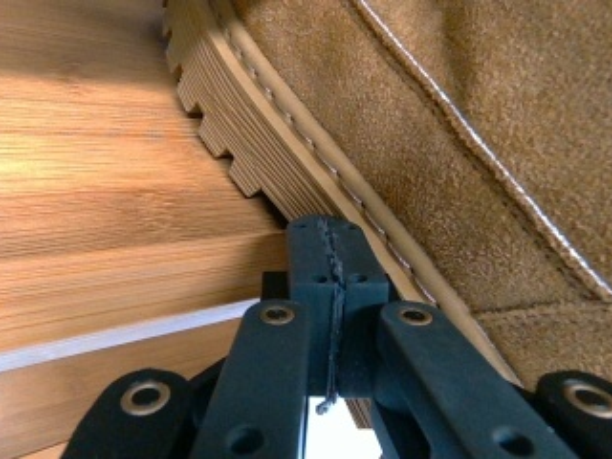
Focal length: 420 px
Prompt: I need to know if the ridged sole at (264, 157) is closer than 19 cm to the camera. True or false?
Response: True

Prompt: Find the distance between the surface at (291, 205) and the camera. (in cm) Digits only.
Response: 11.9

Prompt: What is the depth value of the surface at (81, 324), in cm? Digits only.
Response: 8.2

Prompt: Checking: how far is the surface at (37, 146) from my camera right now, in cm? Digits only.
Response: 10.7

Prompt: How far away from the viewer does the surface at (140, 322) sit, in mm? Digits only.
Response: 88

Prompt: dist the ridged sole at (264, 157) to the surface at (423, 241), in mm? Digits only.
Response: 50

